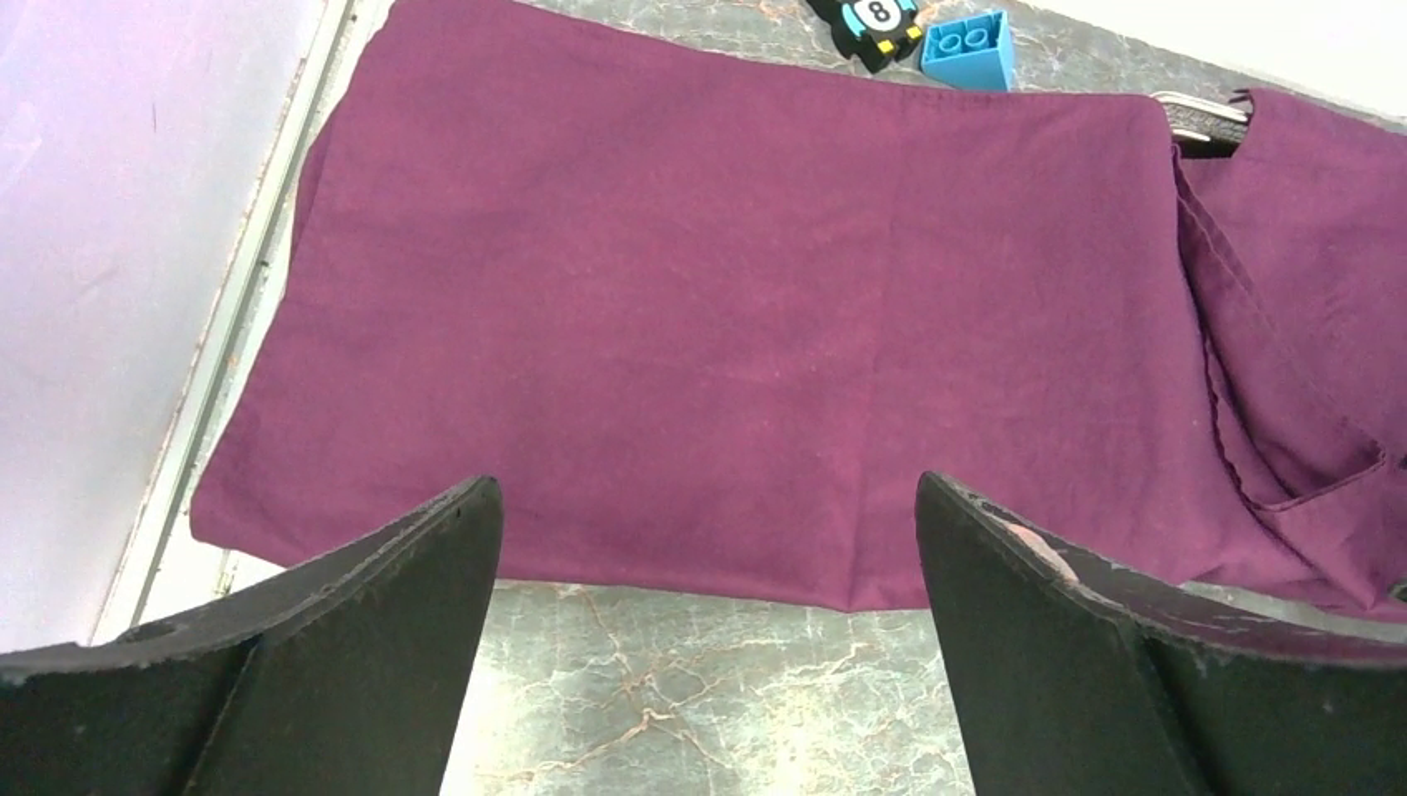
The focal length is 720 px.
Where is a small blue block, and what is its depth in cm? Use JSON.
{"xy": [969, 53], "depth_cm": 43.9}
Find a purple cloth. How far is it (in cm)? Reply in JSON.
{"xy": [705, 289], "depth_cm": 38.0}
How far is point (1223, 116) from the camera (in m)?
0.416
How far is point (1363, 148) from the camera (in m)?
0.437
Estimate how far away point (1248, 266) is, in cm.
42.1
